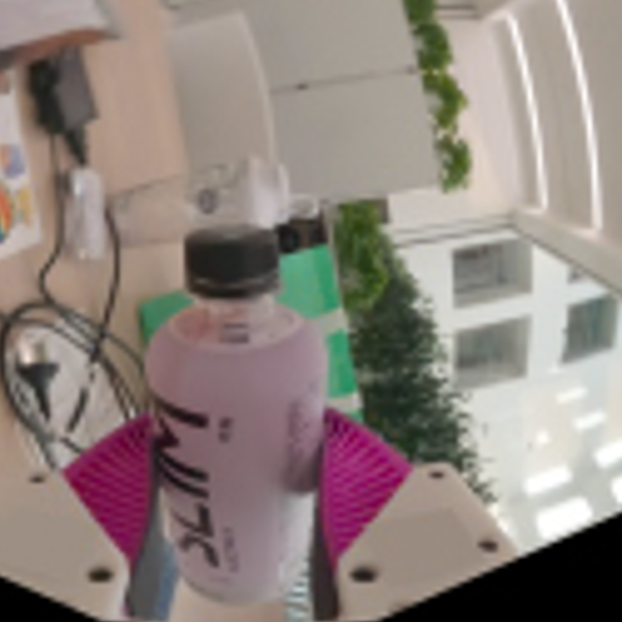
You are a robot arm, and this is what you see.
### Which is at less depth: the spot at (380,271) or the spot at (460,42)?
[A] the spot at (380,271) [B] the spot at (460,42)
[A] the spot at (380,271)

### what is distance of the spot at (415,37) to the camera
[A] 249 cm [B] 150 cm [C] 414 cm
[A] 249 cm

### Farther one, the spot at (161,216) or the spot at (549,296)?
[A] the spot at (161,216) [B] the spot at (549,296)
[B] the spot at (549,296)

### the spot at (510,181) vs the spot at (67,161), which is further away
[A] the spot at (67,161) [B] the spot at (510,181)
[B] the spot at (510,181)

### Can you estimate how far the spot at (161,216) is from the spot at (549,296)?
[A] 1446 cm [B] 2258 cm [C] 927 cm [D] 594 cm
[D] 594 cm

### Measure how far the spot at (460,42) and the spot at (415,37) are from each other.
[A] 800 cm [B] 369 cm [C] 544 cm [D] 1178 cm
[B] 369 cm

